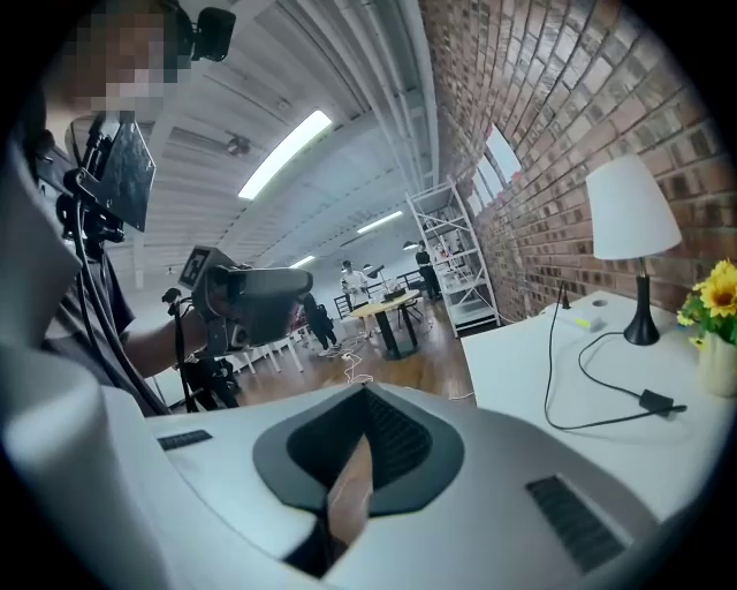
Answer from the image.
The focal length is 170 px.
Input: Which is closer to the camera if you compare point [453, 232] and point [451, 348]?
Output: Point [451, 348] is nearer the lens.
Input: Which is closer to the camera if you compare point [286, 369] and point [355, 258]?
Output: Point [286, 369] is nearer the lens.
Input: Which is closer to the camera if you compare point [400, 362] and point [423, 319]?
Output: Point [400, 362] is nearer the lens.
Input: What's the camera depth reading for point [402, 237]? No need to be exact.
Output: Roughly 14 feet.
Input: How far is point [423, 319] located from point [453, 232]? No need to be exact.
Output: 6 feet or so.
